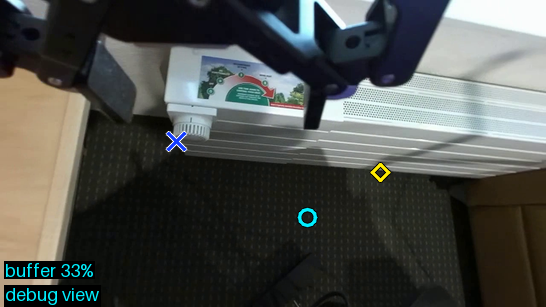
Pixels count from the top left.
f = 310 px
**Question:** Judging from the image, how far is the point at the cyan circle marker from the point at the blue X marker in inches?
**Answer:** 22.4

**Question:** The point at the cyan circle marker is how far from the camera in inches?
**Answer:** 46.6

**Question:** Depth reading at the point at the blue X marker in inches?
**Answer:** 45.3

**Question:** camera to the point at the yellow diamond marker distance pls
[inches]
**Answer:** 50.7

